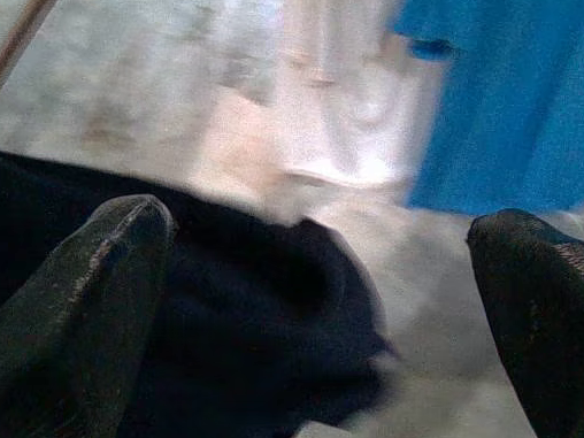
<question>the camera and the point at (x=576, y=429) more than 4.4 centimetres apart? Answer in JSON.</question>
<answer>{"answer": true}</answer>
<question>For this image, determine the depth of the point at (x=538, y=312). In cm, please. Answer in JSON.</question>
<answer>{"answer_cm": 7.5}</answer>
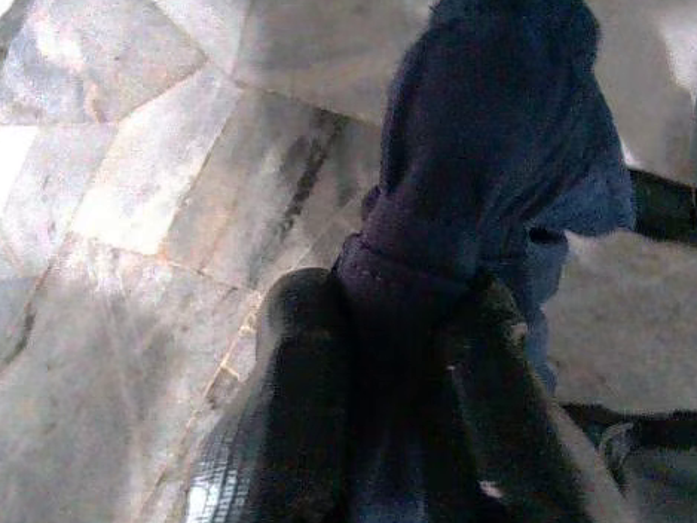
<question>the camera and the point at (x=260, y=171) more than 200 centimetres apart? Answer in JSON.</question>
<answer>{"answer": false}</answer>
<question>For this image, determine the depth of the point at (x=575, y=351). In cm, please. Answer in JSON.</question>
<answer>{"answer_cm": 70.3}</answer>
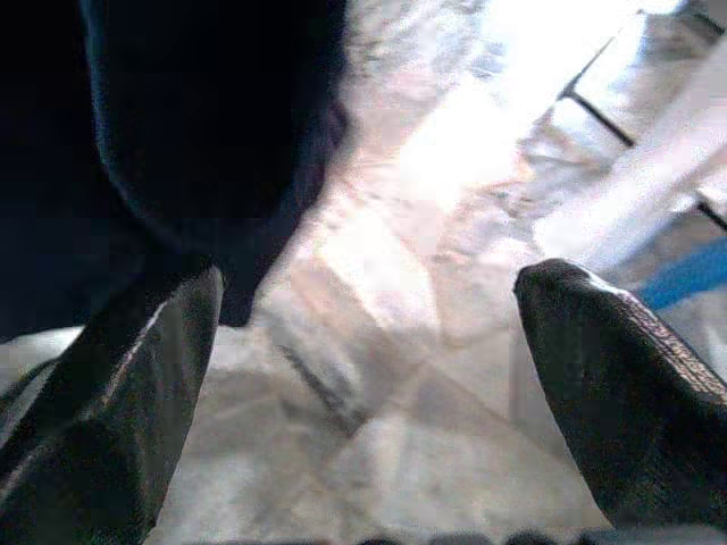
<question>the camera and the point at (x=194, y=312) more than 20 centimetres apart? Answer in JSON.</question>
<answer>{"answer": false}</answer>
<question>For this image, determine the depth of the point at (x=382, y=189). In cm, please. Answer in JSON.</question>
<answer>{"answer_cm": 95.3}</answer>
